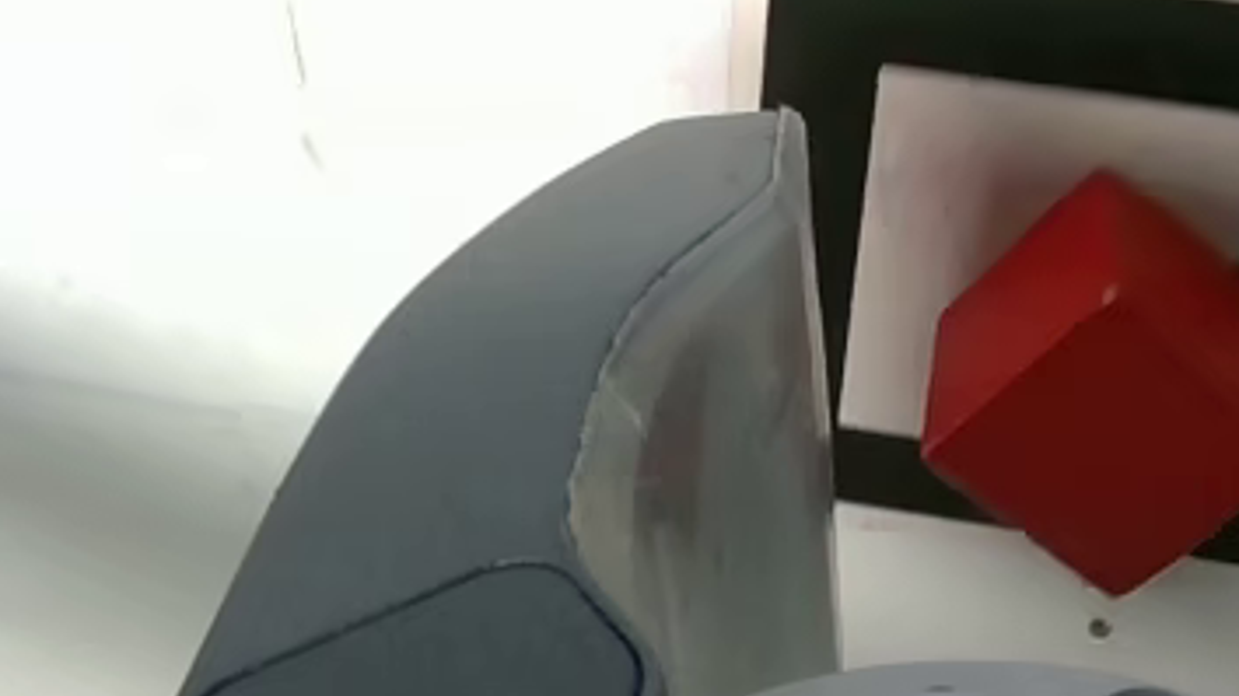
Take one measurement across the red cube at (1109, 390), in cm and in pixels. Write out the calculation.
Real span ≈ 5.3 cm
Edge pixels: (990, 266), (1230, 516)
Span in pixels = √((1230 − 990)² + (516 − 266)²) = 347 px
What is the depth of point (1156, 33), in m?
0.202
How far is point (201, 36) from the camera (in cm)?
22.8
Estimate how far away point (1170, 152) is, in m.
0.211
